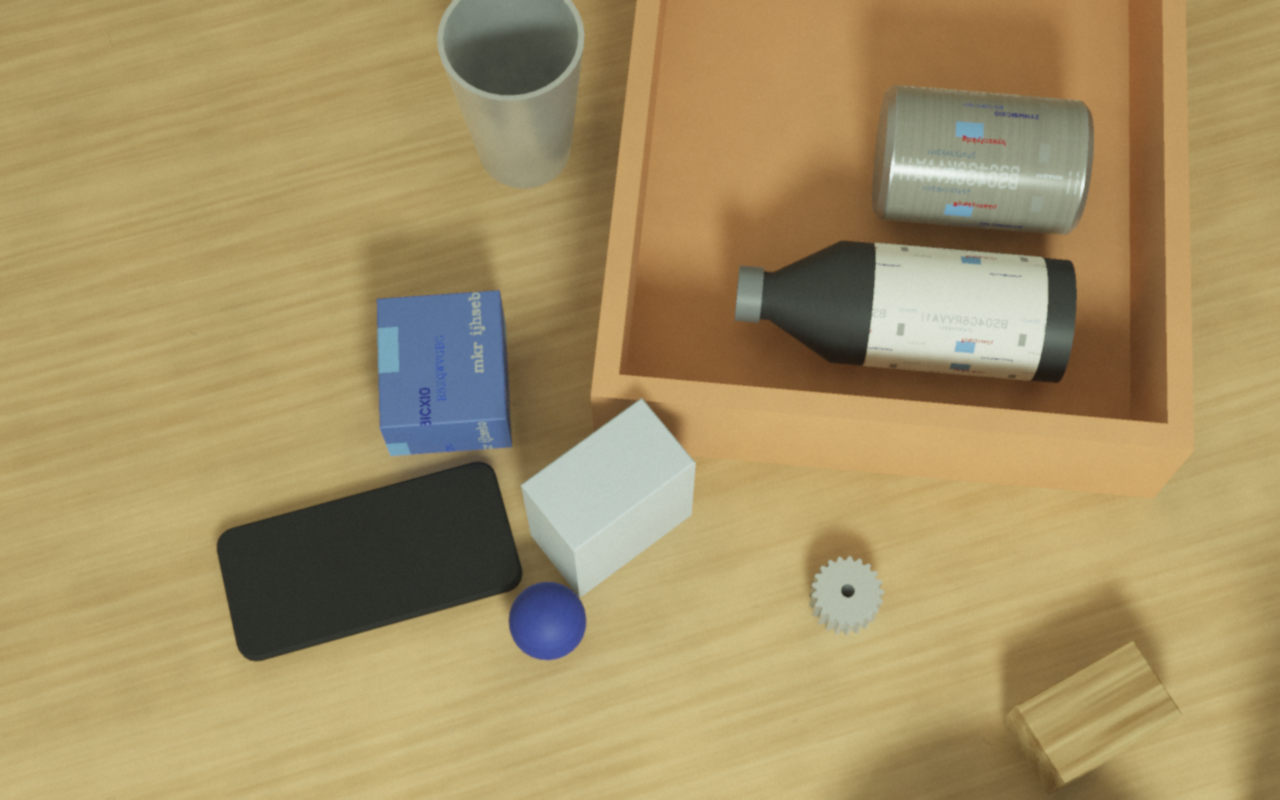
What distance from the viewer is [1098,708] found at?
0.862 metres

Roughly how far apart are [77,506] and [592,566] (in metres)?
0.283

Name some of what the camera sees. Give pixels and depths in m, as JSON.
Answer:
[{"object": "cup", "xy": [511, 66], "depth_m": 0.991}, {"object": "phone", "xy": [367, 561], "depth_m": 0.922}]

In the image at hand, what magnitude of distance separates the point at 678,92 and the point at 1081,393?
0.289 metres

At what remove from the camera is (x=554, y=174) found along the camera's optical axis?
1009mm

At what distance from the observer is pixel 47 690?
905 millimetres

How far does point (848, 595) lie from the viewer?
0.921 meters

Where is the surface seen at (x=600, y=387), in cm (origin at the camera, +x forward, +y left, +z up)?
(88.5, 2.0, 0.6)

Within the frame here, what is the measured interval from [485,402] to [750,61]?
27.7 cm

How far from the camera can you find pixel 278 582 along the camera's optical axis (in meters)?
0.918

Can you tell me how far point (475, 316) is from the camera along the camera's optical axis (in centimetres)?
93.4

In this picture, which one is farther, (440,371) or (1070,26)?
(1070,26)

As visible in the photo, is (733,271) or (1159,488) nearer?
(1159,488)

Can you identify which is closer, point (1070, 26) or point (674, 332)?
point (674, 332)

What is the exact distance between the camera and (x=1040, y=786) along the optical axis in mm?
886

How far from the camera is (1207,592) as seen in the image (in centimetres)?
92.3

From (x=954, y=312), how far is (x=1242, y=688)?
24.2 centimetres

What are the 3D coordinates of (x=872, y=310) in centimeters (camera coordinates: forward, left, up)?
(91.2, -12.0, 4.6)
